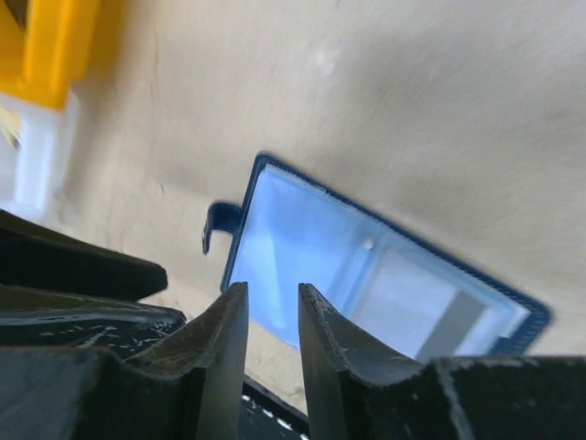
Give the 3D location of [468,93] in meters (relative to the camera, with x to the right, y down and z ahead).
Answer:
(0.070, -0.050, 0.161)

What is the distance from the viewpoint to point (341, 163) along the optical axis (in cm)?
20.0

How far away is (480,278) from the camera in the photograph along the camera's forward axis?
0.17 m

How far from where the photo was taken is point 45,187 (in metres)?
0.32

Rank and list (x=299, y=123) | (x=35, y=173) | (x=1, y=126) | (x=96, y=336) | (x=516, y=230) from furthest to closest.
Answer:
(x=1, y=126)
(x=35, y=173)
(x=299, y=123)
(x=516, y=230)
(x=96, y=336)

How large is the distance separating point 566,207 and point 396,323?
0.09 m

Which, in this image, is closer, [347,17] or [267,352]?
[347,17]

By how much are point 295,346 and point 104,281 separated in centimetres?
11.8

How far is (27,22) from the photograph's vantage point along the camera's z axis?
0.940ft

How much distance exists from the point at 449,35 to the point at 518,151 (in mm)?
53

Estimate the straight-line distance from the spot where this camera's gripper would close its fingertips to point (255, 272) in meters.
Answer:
0.10

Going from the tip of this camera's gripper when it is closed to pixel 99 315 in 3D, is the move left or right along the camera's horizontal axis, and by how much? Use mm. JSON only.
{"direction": "left", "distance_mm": 62}

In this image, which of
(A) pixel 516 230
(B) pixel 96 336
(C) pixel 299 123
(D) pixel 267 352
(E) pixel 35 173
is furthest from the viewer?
(E) pixel 35 173

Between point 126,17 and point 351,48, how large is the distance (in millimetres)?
171

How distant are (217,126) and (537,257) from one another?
0.18 m

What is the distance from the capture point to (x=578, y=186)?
148 millimetres

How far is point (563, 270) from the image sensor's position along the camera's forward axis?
0.16m

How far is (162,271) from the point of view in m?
0.19

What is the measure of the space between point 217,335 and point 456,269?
4.86 inches

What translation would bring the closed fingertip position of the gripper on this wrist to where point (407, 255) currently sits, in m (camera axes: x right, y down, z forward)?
(0.061, -0.012, 0.037)

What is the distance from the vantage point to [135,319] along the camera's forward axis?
151 millimetres

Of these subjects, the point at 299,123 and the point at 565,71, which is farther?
the point at 299,123

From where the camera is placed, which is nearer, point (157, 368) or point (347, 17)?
point (157, 368)

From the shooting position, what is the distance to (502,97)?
0.508 feet

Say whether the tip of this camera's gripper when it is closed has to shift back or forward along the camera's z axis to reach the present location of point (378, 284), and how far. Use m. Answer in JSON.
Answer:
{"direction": "forward", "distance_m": 0.049}

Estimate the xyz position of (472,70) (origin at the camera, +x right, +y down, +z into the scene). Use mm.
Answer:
(70, -59, 159)

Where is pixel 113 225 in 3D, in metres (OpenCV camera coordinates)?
(-0.154, 0.004, 0.334)
